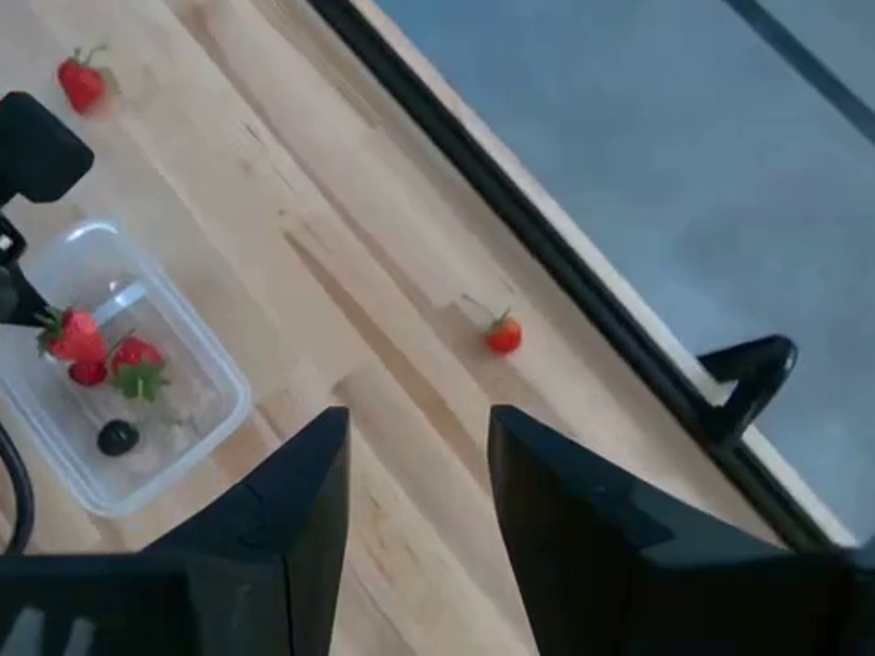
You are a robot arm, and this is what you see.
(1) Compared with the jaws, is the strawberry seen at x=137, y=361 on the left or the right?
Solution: Left.
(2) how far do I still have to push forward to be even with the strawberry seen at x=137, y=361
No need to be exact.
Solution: Approx. 0.27m.
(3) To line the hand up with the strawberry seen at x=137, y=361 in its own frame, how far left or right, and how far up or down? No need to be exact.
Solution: Left by 0.17m, down by 0.10m.
